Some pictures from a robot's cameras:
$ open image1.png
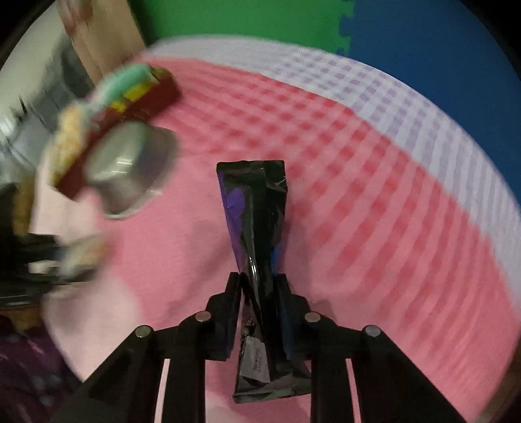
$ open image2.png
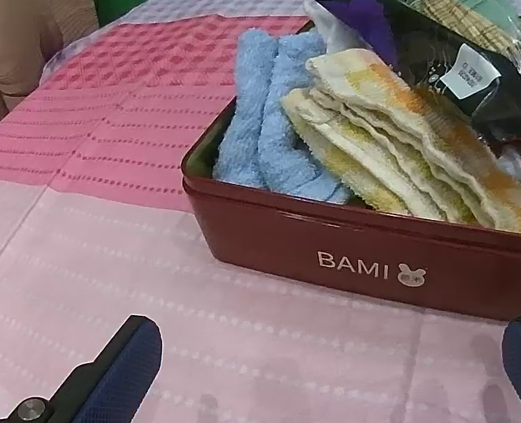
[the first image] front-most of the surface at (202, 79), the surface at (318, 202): surface at (318, 202)
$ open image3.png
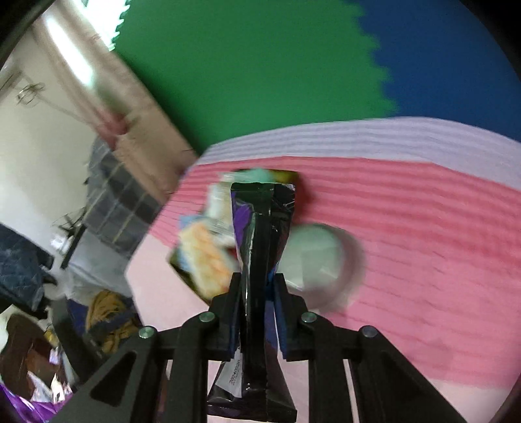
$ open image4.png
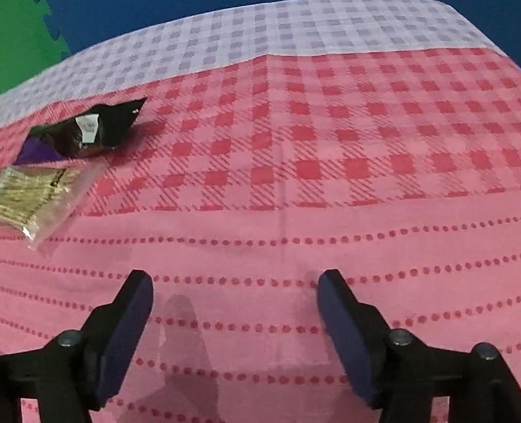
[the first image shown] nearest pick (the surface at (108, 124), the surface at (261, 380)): surface at (261, 380)
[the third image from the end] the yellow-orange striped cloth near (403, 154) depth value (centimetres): 15.5
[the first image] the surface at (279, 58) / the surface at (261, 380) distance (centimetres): 44.6
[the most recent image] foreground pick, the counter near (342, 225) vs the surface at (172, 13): counter near (342, 225)
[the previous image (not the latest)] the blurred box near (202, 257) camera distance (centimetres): 30.7
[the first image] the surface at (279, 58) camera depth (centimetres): 28.7
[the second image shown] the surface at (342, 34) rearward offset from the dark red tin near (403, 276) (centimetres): 7.0
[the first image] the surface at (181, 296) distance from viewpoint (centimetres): 16.7
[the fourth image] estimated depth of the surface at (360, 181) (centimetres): 15.3
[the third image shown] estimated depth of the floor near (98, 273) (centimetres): 80.7
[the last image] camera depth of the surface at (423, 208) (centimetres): 13.6
